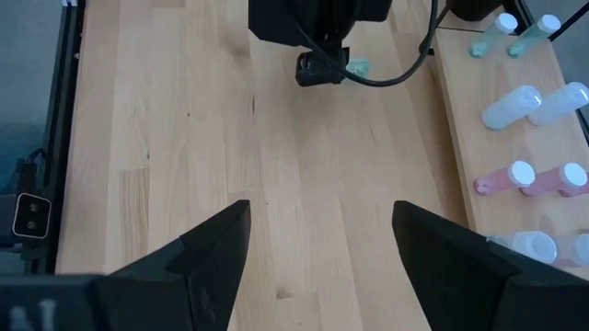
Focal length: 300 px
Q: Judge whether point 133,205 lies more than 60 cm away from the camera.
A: No.
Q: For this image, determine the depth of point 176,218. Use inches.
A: 14.1 in.
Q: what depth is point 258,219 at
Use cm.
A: 37.0 cm.
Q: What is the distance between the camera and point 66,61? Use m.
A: 0.404 m.
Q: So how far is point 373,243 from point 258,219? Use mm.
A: 148 mm.
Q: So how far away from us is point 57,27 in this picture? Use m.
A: 0.420 m.
